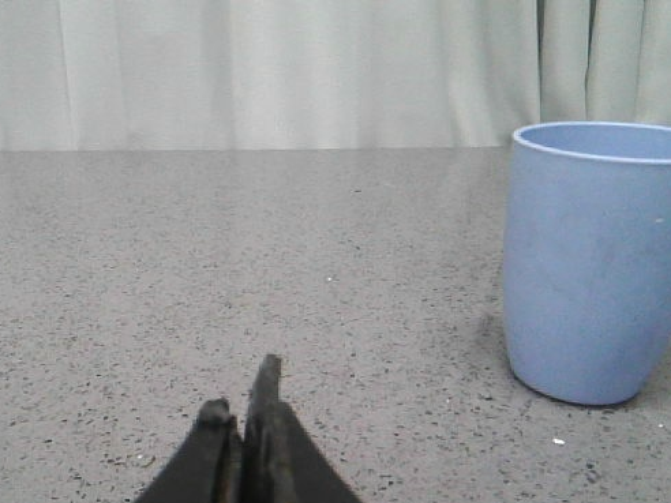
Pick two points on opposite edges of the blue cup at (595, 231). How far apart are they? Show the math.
Real span: about 12.0 cm
Edge pixels: (595, 123), (595, 404)
Span in pixels = 404 - 123 = 281 px
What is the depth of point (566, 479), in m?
0.239
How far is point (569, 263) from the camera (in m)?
0.252
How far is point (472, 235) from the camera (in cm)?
48.3
